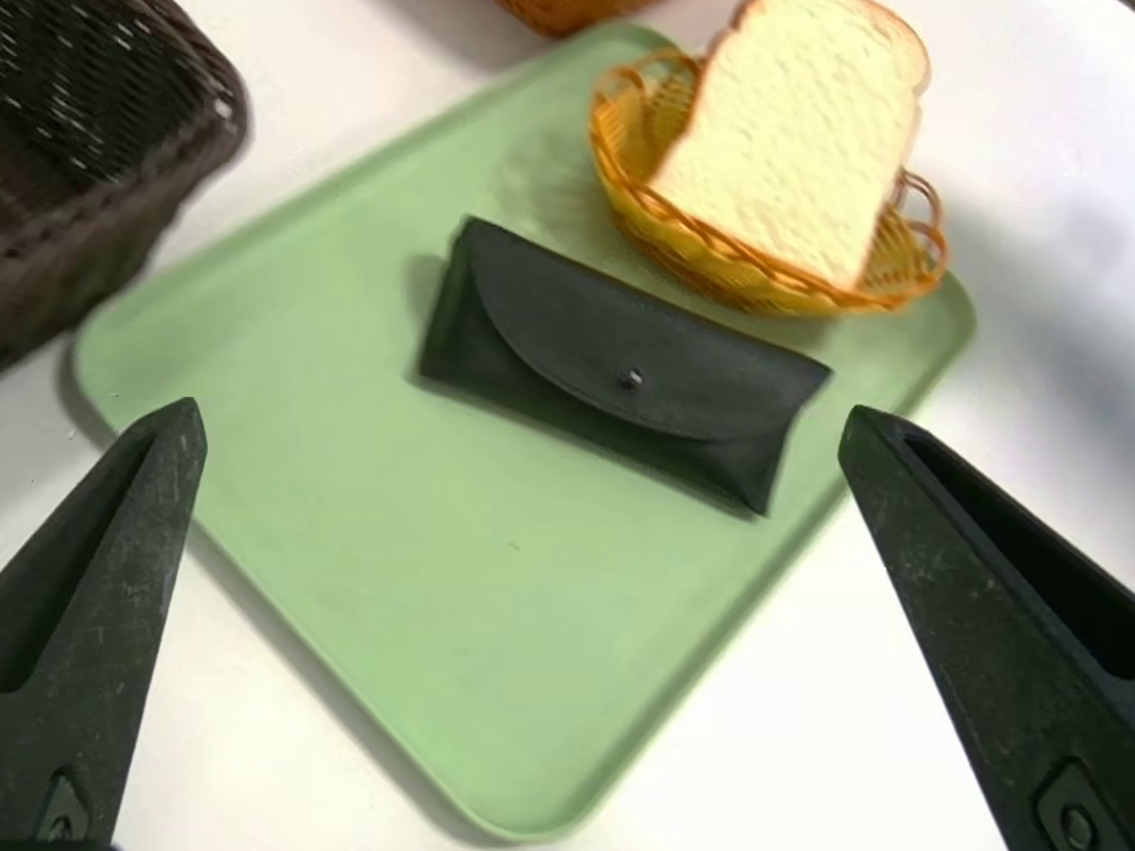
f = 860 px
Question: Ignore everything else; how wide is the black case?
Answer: Roughly 6.6 cm.

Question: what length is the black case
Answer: Roughly 15.8 cm.

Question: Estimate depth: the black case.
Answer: Roughly 35.3 cm.

